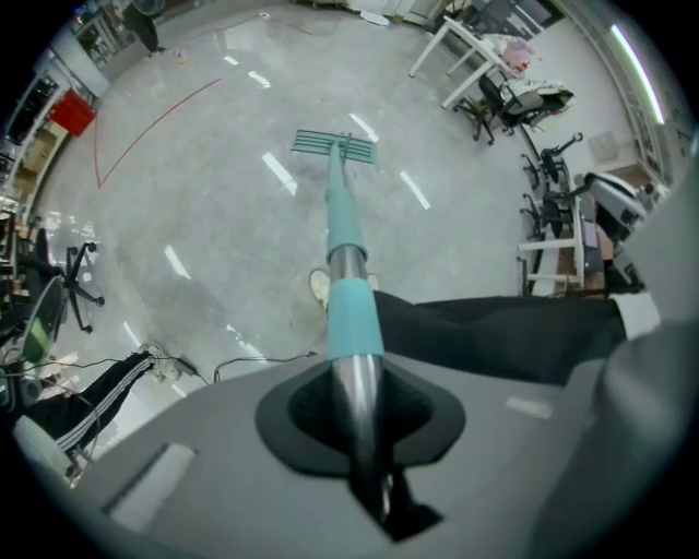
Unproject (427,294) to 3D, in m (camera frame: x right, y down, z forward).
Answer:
(0.488, 0.113, 0.960)

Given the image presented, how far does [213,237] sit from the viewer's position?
2.032 feet

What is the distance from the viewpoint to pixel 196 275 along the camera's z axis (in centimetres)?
59.7

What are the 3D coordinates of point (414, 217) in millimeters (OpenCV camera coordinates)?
(392, -352, 918)

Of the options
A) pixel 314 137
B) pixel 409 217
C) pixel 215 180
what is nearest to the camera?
pixel 314 137

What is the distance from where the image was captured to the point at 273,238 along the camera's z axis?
704 millimetres

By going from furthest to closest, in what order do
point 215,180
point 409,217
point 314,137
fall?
point 409,217, point 215,180, point 314,137

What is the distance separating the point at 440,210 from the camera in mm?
980

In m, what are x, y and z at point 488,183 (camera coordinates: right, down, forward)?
(1.358, -0.901, 1.183)

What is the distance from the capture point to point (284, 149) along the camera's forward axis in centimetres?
69.5

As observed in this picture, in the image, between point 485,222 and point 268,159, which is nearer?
point 268,159

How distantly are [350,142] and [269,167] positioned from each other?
422 millimetres

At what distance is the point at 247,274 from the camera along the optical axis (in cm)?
67.3

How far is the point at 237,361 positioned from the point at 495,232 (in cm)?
213.8

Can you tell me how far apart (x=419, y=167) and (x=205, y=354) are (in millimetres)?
1652

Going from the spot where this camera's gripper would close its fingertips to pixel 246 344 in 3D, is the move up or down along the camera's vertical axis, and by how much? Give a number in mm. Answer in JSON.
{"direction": "down", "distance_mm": 271}

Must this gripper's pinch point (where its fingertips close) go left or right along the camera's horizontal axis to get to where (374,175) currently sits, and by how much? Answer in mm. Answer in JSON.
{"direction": "right", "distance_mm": 133}

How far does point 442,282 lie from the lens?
996 mm

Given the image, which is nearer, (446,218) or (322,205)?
(322,205)

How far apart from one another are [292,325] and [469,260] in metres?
1.272

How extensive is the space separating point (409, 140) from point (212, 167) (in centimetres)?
121.7

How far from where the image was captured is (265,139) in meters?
0.661

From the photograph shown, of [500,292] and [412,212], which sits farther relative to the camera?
[500,292]

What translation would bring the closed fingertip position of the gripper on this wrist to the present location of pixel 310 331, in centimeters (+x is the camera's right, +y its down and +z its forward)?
(-19.5, 21.5, 65.1)

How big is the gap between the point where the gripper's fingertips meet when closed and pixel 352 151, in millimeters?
707

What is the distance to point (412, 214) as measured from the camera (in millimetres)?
913

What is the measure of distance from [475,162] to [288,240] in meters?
1.784
